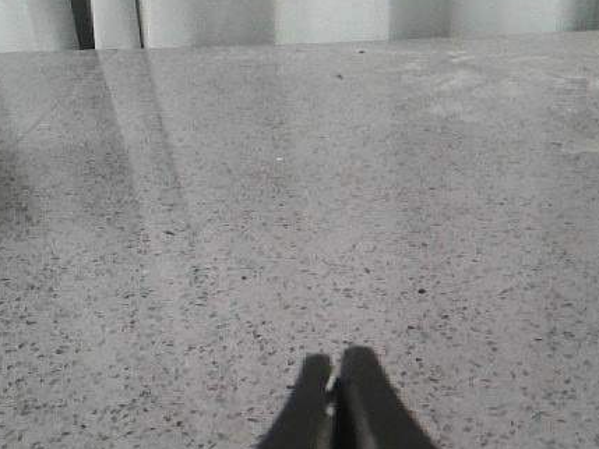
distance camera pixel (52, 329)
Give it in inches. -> 10.6 inches
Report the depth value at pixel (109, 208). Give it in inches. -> 14.2 inches
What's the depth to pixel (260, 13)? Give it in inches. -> 25.2 inches
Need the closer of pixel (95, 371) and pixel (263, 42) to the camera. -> pixel (95, 371)
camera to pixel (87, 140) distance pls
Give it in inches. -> 17.6 inches
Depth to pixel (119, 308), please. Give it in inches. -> 11.0 inches
